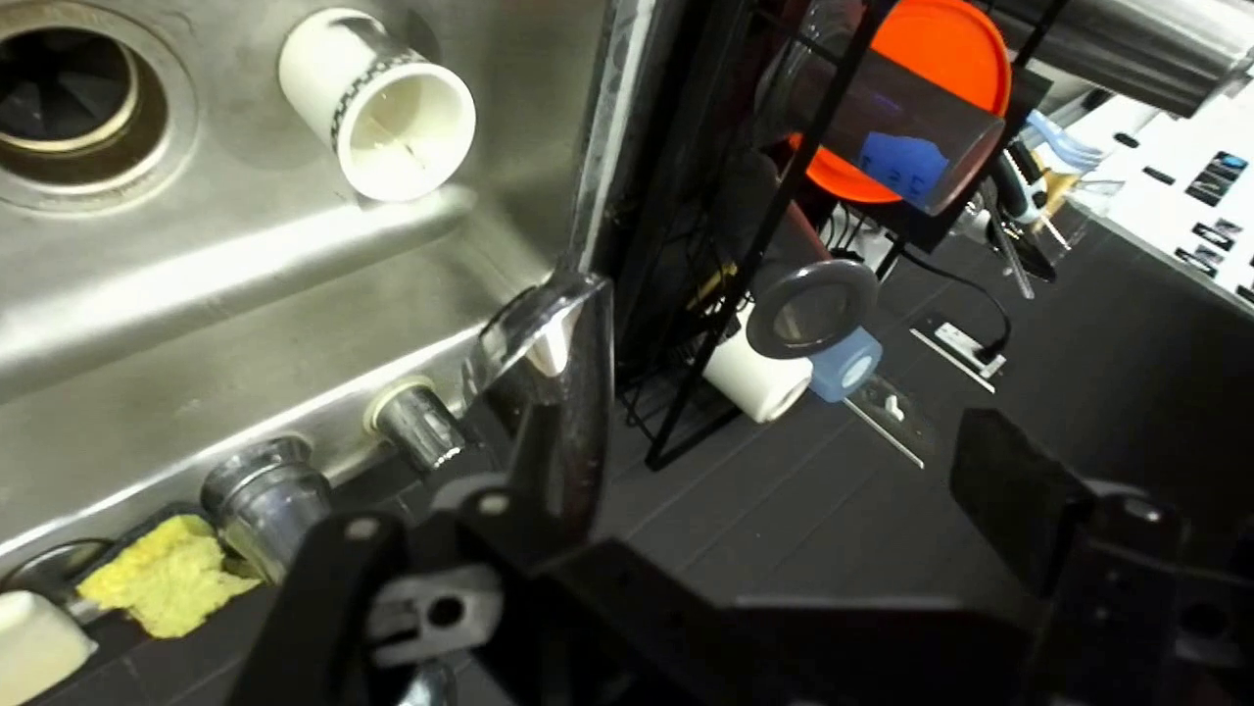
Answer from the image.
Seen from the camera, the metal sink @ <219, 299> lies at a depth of 17.9 in.
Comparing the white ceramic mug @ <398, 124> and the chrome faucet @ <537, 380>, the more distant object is the white ceramic mug.
